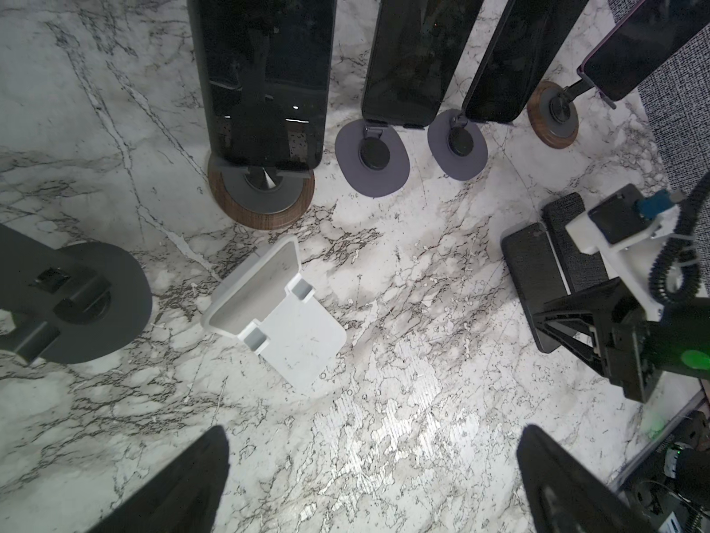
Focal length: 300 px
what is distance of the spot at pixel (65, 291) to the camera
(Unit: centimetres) 19.0 cm
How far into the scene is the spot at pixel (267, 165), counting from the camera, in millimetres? 226 mm
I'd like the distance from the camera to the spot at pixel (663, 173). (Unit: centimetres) 48.6 cm
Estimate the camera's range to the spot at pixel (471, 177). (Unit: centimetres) 36.3 cm
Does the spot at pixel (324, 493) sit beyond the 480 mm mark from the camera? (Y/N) N
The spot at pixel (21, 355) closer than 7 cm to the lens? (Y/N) N
